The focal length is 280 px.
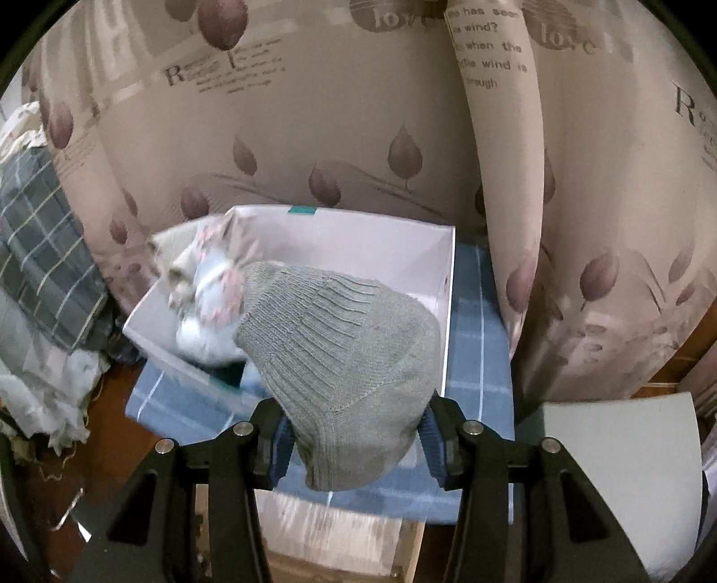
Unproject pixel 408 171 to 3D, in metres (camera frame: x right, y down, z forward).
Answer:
(0.075, -0.200, 0.378)

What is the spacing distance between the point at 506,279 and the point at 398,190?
232 mm

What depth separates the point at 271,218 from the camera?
1.093 feet

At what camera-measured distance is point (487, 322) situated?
1.072 ft

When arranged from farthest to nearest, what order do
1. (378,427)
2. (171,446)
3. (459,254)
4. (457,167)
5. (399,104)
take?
1. (459,254)
2. (457,167)
3. (399,104)
4. (378,427)
5. (171,446)

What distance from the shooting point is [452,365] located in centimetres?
29.1

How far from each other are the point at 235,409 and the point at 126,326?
138 mm

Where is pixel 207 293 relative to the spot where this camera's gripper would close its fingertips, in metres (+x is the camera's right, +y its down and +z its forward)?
(-0.120, -0.045, 0.066)

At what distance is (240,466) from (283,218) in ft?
1.03

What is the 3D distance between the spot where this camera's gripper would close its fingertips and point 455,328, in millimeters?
228

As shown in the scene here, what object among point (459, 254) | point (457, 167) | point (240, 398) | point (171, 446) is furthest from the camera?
point (459, 254)

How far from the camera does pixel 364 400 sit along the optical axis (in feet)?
0.28

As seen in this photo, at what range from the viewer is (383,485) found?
0.21 m

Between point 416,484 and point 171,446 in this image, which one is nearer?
point 171,446

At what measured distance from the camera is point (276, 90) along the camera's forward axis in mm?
301

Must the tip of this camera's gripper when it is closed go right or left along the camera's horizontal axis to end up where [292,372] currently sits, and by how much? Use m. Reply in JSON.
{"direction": "left", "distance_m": 0.023}

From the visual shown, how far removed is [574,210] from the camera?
25.5cm

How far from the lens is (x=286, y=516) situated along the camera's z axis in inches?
13.64

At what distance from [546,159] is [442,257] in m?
0.20

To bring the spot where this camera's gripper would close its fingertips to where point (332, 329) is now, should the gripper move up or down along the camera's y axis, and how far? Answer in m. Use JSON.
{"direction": "up", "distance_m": 0.028}

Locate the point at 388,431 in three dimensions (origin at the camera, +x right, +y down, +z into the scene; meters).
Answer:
(0.010, 0.044, 0.089)

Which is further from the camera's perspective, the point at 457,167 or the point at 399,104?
the point at 457,167

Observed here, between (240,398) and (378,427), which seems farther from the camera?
(240,398)

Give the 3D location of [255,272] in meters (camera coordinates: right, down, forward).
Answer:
(-0.039, -0.012, 0.099)

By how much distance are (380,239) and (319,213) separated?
7.8 cm

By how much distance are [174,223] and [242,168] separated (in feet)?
0.63

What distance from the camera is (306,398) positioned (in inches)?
3.34
